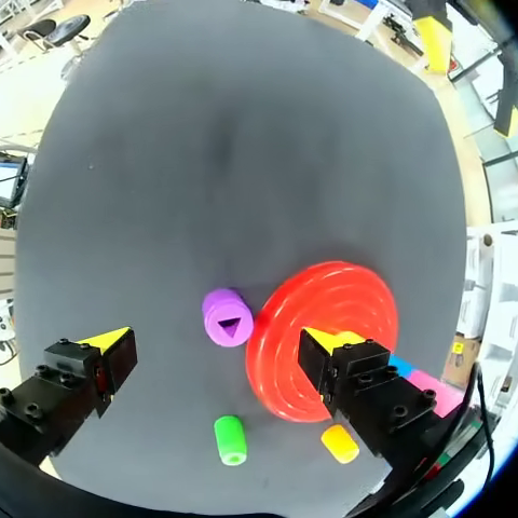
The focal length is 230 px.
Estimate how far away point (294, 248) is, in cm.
19.6
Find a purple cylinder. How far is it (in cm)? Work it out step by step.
Position in the image: (228, 315)
Edge pixels: (205, 328), (247, 307)
Size in pixels = √((247 − 205)² + (328 − 307)²) = 47 px
Real size ≈ 3.0 cm
Distance from the camera = focal length × real size / size in pixels = 230 × 3.0 / 47 = 14.7 cm
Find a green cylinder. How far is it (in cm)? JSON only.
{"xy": [230, 436], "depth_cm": 16.2}
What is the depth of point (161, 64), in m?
0.190
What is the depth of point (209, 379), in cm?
18.8
